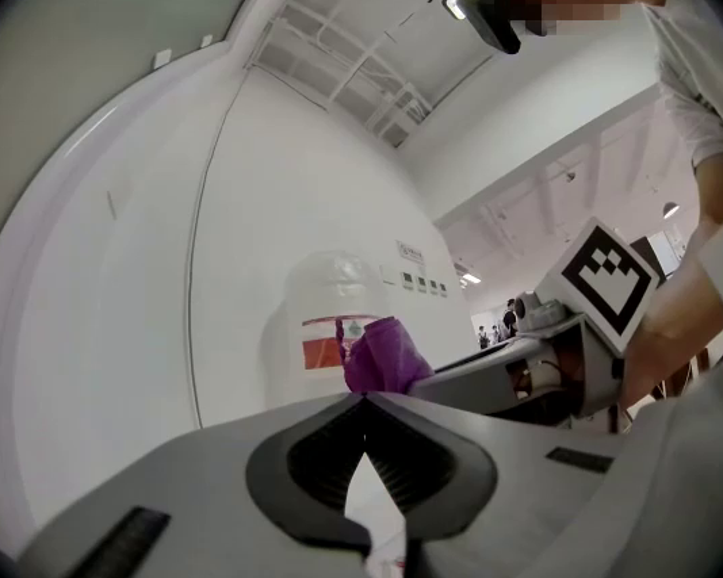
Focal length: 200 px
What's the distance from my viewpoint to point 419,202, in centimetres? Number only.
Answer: 178.0
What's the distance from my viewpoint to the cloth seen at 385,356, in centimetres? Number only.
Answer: 14.9
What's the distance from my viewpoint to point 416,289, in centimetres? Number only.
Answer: 112.0
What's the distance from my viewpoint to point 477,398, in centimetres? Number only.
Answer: 10.8
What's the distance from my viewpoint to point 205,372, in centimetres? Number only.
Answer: 38.8
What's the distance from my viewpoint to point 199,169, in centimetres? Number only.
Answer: 53.6
